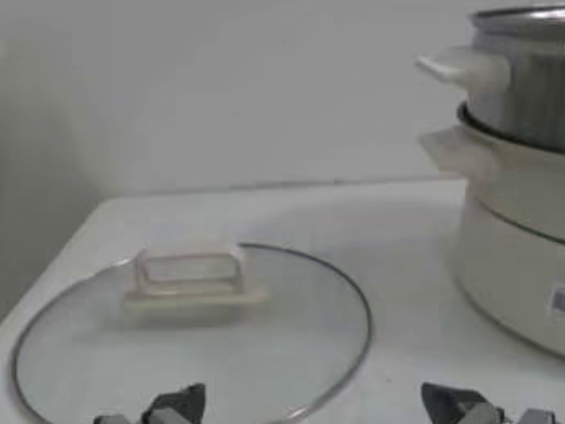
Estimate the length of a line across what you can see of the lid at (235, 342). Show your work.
Physical size ≈ 28.5 cm
Endpoints: (17, 342), (369, 342)
Size in pixels = 369 - 17 = 352 px
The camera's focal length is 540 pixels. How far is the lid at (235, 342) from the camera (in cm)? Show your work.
Distance from the camera = focal length * physical size / size in pixels = 540 * 28.5 / 352 = 43.7 cm
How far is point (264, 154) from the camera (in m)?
0.725
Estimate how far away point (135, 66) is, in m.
0.669
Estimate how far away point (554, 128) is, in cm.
31.6
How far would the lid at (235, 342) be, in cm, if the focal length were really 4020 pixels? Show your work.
Distance from the camera = focal length * physical size / size in pixels = 4020 * 28.5 / 352 = 325.5 cm
